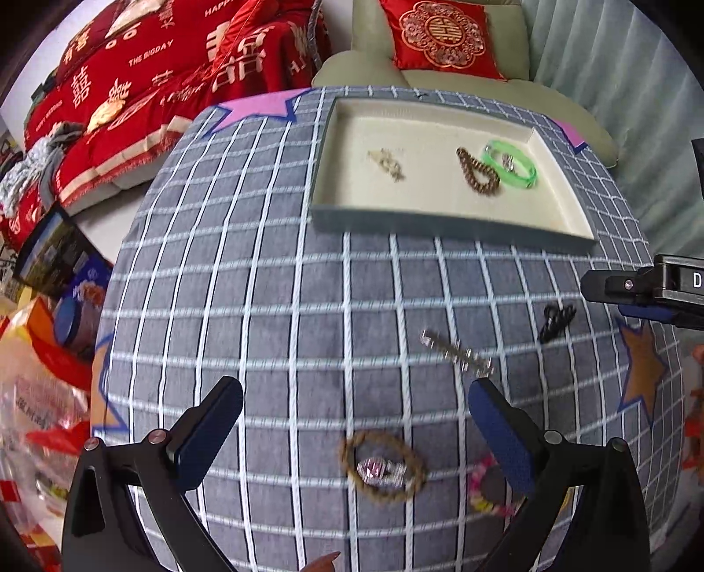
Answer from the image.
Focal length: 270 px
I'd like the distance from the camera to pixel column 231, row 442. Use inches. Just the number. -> 6.5
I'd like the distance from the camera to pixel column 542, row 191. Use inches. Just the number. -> 10.1
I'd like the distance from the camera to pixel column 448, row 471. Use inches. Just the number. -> 6.1
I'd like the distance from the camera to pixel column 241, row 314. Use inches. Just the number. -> 8.0
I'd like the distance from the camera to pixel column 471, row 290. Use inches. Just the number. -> 8.2
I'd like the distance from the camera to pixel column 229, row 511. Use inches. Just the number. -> 5.6
